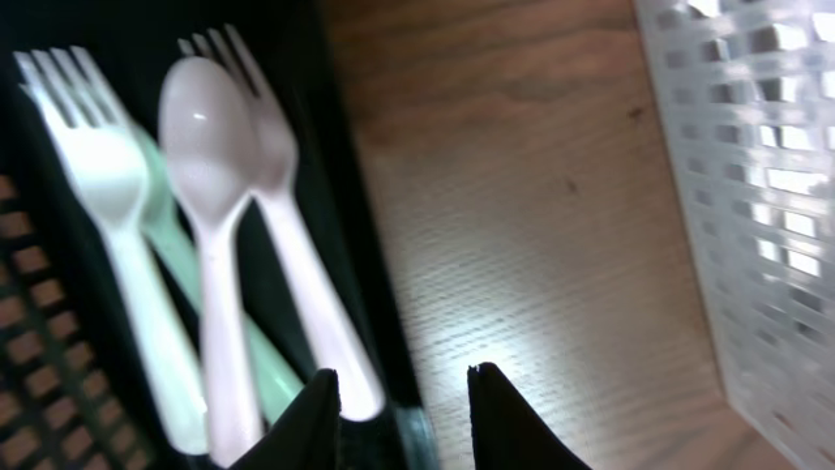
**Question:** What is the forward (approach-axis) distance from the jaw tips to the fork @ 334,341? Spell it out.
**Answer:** seven centimetres

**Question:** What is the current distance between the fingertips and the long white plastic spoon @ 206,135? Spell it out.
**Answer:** eleven centimetres

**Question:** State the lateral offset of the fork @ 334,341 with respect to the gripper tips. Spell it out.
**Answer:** left: three centimetres

